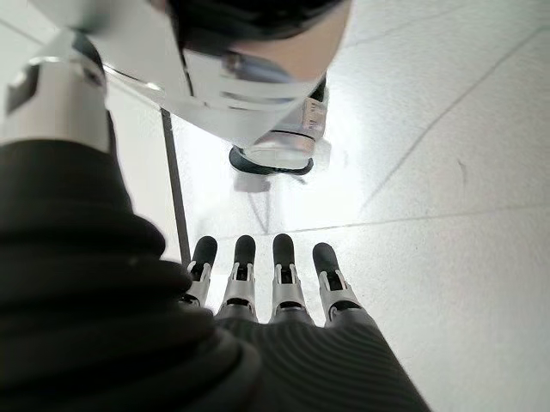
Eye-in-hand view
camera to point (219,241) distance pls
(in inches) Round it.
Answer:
It's about 24 inches away.
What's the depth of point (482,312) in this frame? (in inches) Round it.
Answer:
The depth is 22 inches.
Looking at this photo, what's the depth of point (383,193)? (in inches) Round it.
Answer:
Somewhere near 23 inches.
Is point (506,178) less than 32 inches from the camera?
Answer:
yes
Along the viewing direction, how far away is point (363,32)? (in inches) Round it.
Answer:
It's about 23 inches away.
